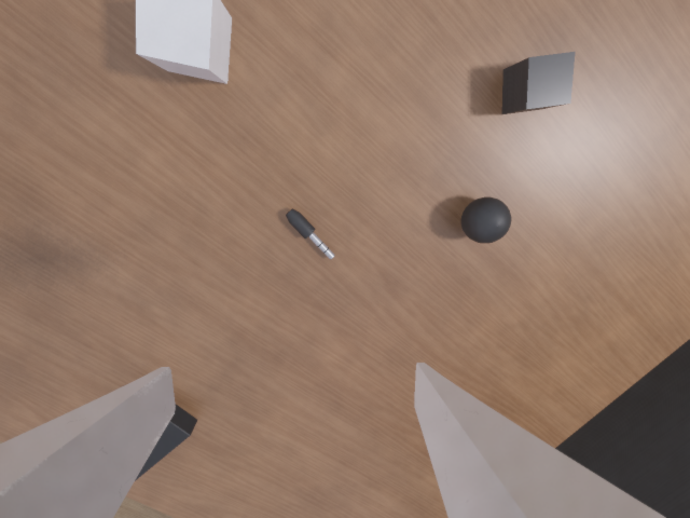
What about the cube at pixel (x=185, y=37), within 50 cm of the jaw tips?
Yep
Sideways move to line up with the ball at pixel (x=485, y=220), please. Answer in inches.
Close to 5.3 in to the right.
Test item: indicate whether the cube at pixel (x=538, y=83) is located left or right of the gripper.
right
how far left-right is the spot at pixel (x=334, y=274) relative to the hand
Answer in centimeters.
I'd say 1.2 cm to the right.
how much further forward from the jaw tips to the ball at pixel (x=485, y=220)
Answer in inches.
Around 6.6 in forward.
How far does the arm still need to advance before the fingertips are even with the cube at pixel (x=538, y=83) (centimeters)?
About 16.1 cm.
